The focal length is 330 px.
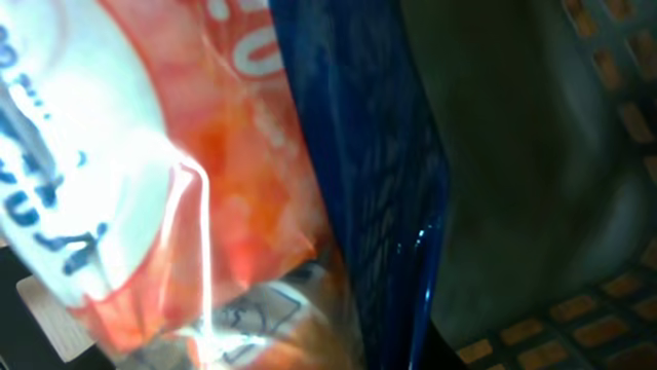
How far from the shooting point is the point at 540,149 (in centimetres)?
24.5

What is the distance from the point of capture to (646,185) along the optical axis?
0.795 ft

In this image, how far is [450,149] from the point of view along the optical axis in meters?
0.25

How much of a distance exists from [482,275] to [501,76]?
0.494ft

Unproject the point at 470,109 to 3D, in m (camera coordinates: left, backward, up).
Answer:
(-0.108, -0.246, 0.055)

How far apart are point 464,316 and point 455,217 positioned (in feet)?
0.26

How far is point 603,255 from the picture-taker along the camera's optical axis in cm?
24.9

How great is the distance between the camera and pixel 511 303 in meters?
0.26

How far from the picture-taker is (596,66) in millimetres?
233

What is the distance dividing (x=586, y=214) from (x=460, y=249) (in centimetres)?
9.6

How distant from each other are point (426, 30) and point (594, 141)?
0.485 feet

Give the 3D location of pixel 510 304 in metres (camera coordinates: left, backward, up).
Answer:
(-0.143, -0.255, -0.093)

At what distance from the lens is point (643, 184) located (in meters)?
0.24

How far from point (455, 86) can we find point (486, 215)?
10.0 cm

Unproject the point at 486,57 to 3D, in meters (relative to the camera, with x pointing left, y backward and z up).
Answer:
(-0.117, -0.241, 0.092)

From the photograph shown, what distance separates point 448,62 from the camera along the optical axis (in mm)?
243

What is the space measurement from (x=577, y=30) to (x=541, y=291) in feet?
0.63

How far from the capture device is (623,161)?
0.24 m
